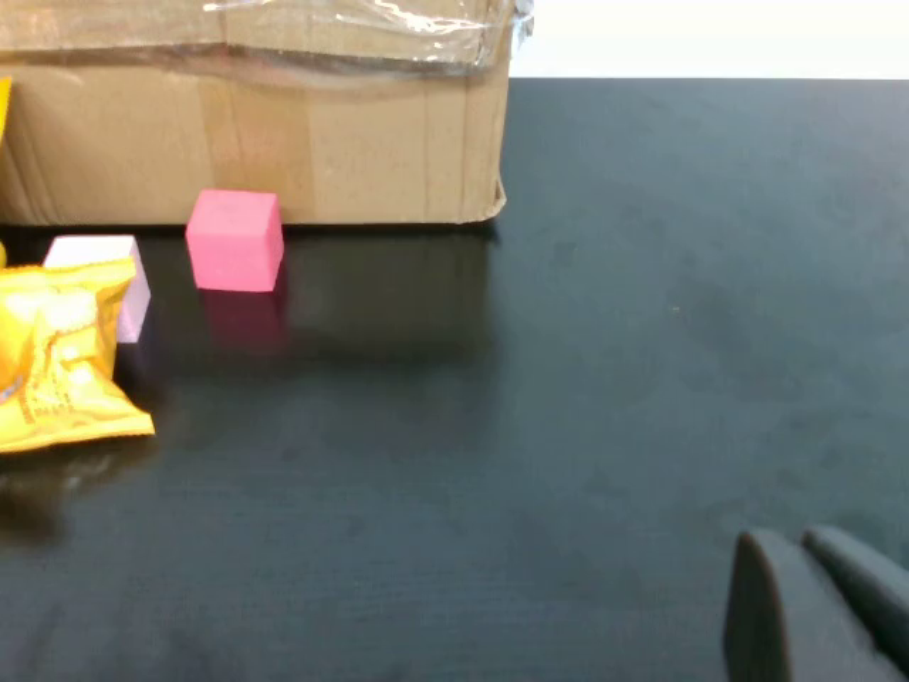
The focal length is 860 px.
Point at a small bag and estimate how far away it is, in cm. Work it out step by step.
Position in the image: (57, 357)
Edge pixels: (56, 270), (77, 441)
Span in the image = √((77 - 56)² + (441 - 270)²) = 172 px
Actual span ≈ 7.1 cm
Depth = focal length · actual span / span in the image = 860 · 7.1 / 172 = 35.5 cm
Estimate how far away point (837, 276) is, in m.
0.461
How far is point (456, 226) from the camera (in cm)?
48.1
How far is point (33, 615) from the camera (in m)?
0.300
